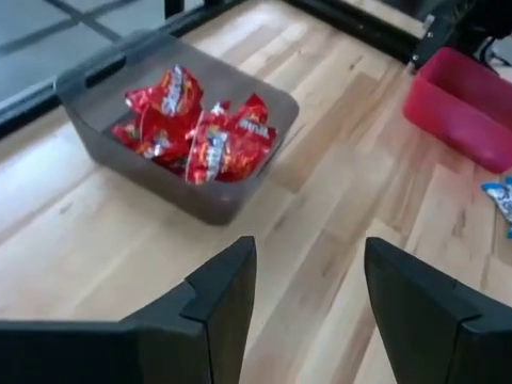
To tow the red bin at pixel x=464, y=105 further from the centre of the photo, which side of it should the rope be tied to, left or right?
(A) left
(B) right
(B)
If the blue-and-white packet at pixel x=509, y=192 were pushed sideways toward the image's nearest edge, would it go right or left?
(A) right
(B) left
(A)
